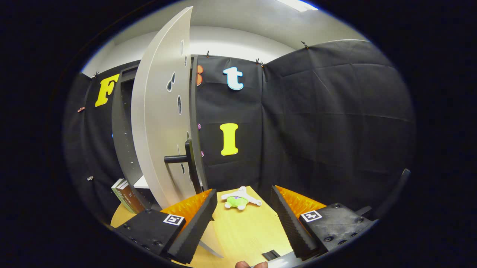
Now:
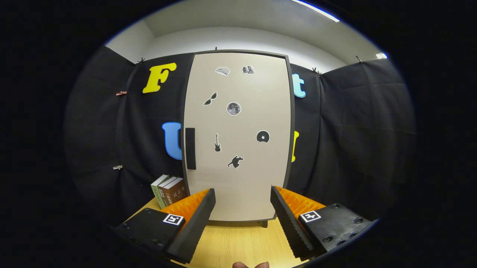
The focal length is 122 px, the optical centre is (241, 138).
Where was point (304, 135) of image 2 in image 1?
[245, 126]
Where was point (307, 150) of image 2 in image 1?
[251, 141]
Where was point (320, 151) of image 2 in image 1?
[264, 141]
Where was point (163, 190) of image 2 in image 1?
[120, 191]
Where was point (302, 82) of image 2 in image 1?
[240, 74]
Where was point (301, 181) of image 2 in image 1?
[252, 172]
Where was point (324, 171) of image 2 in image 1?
[272, 159]
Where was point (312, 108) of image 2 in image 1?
[253, 98]
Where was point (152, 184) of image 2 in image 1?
[112, 187]
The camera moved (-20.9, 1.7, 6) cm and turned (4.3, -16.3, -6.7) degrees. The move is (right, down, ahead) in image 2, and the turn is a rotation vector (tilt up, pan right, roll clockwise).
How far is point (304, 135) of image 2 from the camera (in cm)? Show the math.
Match in image 1: (245, 126)
Lens distortion: too large to triangulate
Estimated depth ≈ 94.7 cm
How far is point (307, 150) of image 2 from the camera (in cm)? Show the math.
Match in image 1: (251, 141)
Lens distortion: too large to triangulate
Estimated depth ≈ 97.3 cm
